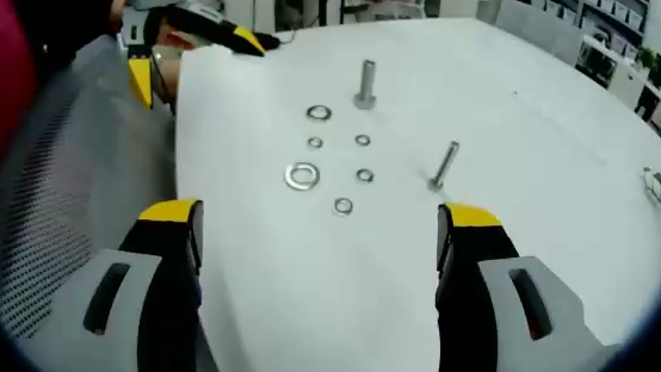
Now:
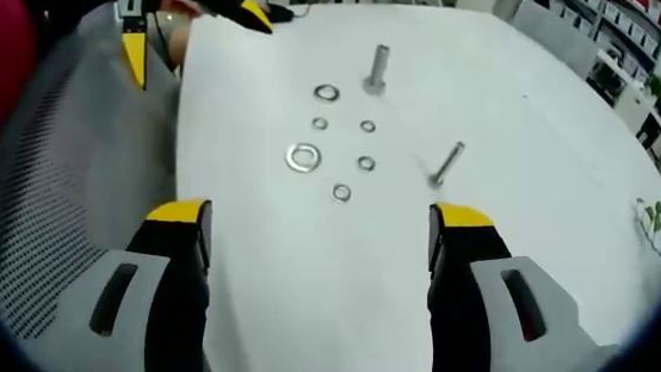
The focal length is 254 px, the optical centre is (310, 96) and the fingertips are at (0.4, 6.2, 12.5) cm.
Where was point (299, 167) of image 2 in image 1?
[299, 186]
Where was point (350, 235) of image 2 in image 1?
[353, 245]
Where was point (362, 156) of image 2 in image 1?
[360, 169]
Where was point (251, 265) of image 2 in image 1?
[255, 280]
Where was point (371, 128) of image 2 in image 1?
[366, 141]
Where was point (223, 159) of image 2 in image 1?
[222, 182]
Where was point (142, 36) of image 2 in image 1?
[147, 61]
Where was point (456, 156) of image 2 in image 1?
[452, 156]
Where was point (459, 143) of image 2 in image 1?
[454, 143]
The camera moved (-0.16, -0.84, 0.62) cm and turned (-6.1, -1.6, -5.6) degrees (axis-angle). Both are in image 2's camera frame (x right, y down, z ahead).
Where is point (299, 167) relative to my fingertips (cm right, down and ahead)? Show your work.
In image 1: (299, 186)
Lens distortion: too large to triangulate
Depth by eye ≈ 24.1 cm
Right of the camera ≈ -1.0 cm
Down from the camera ≈ 7.0 cm
Offset = (right, down, depth) − fingertips = (-1.0, 7.0, 24.1) − (0.4, 6.2, 12.5) = (-1.4, 0.8, 11.6) cm
Between the fingers? no
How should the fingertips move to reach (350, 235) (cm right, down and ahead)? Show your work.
In image 1: (353, 245)
Lens distortion: too large to triangulate
Depth by eye ≈ 18.7 cm
Right of the camera ≈ 3.3 cm
Down from the camera ≈ 11.6 cm
Offset = (right, down, depth) − fingertips = (3.3, 11.6, 18.7) − (0.4, 6.2, 12.5) = (2.9, 5.4, 6.2) cm
Between the fingers? no
